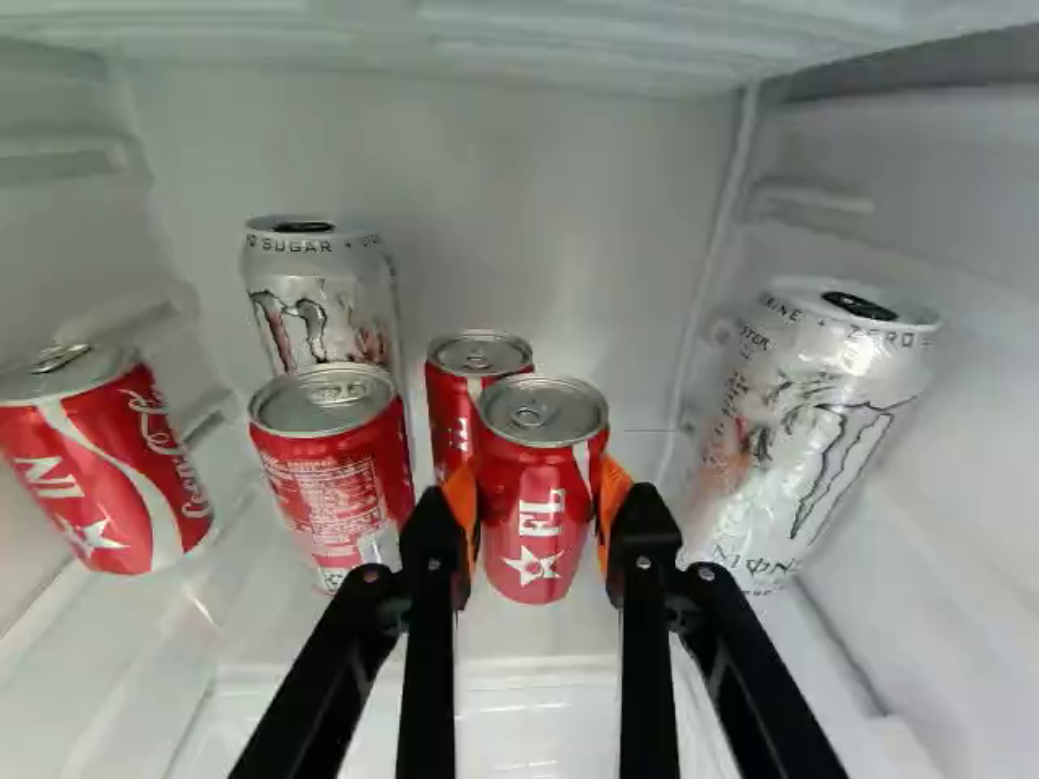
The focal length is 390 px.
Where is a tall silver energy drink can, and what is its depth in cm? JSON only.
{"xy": [828, 352], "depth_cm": 12.4}
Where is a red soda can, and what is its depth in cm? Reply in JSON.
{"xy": [546, 429], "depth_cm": 13.4}
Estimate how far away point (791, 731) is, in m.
0.08
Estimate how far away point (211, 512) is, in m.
0.21
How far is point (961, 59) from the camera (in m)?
0.13
